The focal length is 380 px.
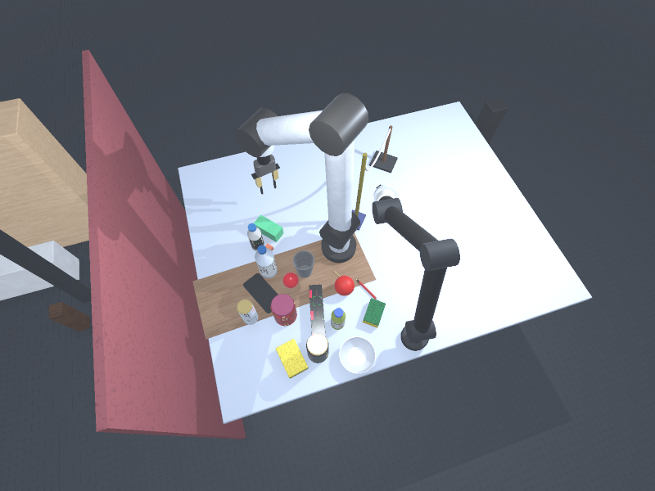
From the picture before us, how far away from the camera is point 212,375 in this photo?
1570mm

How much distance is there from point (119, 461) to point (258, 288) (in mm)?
1243

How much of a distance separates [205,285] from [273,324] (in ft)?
1.003

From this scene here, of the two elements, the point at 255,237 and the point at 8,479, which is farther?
the point at 8,479

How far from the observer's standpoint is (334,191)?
3.679 feet

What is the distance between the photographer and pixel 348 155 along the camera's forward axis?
0.998m

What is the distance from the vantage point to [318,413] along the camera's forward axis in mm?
1949

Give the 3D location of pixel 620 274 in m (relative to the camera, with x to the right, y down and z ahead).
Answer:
(1.794, 0.178, 2.323)

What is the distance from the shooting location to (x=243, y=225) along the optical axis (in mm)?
1555

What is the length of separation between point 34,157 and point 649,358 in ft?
10.910

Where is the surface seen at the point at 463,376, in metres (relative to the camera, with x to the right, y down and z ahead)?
(0.734, 0.703, 2.040)

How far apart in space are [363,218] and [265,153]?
1.704 feet

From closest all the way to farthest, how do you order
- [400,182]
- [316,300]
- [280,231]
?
[316,300] → [280,231] → [400,182]

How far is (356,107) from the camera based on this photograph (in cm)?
91.4

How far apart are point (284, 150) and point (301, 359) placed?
0.951 meters

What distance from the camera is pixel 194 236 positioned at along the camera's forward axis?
152.9 cm

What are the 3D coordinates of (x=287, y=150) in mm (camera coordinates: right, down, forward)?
(-182, -438, 1742)

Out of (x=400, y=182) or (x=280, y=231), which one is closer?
(x=280, y=231)

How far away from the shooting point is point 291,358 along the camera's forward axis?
4.209ft

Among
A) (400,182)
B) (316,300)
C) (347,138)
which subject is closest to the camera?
(347,138)

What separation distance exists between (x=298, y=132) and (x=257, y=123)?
0.194 meters

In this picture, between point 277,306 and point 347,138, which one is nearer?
point 347,138

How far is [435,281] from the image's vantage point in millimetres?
1018
